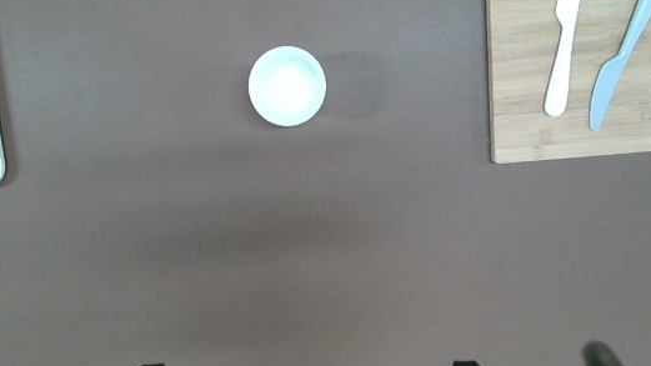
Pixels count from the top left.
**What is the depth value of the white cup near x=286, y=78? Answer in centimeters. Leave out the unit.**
48.0

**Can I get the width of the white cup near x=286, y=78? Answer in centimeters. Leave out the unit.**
7.5

